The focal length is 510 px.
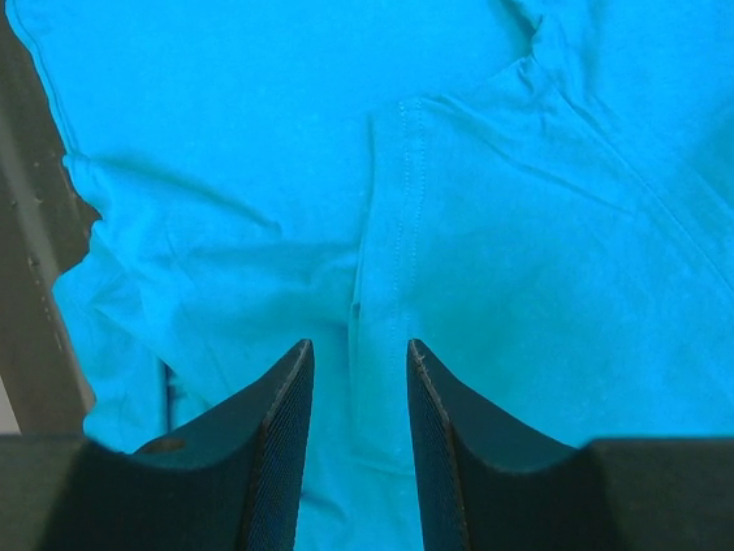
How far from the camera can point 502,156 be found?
210 millimetres

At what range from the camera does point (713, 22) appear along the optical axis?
0.604 feet

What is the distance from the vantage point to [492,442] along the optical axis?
0.076 m

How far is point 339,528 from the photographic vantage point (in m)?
0.247

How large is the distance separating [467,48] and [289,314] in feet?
0.446

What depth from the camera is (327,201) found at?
242 millimetres

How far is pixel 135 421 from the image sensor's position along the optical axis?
0.877 ft

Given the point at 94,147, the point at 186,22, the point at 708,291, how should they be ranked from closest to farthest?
the point at 708,291
the point at 186,22
the point at 94,147

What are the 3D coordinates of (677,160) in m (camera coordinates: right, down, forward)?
(0.114, -0.042, 0.187)

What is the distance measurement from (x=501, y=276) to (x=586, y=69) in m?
0.085

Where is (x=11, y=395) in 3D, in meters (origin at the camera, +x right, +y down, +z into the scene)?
(-0.225, 0.076, 0.316)

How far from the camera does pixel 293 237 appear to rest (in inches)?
9.71

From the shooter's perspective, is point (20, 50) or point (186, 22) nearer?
point (186, 22)

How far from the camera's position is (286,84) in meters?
0.245

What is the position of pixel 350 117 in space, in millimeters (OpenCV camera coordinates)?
(-7, -72, 236)

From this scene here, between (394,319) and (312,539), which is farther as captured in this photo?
(312,539)

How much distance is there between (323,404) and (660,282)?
152 mm

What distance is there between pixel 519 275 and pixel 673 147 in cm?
7.2

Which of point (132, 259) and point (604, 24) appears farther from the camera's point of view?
point (132, 259)

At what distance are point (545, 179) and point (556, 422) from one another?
9.9 cm

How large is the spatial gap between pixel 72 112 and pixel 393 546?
286 mm

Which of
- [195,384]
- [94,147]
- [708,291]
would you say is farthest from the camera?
[94,147]

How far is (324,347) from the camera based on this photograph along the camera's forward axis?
232mm
